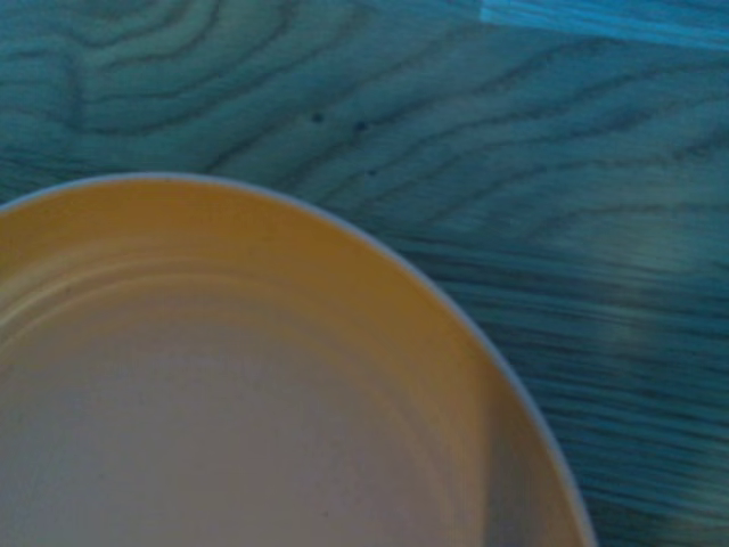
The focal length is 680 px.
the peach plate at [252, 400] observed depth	146 mm.
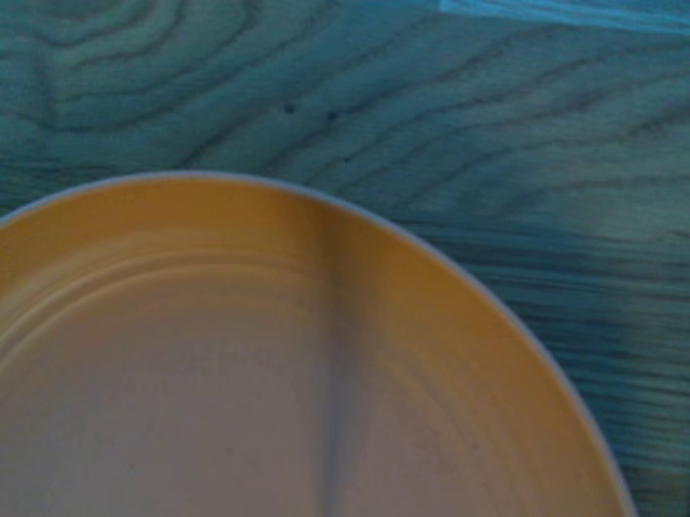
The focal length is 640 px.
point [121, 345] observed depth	149 mm.
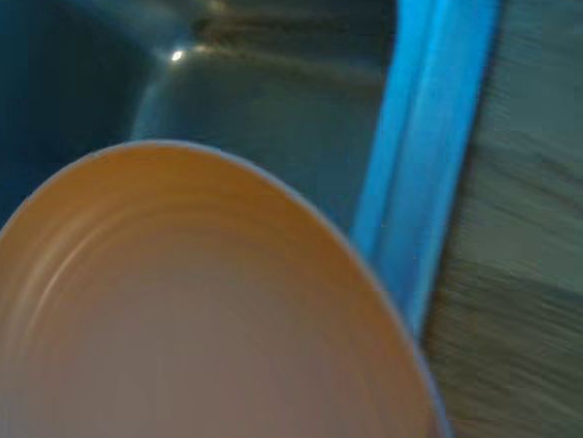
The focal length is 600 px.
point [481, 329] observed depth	253 mm.
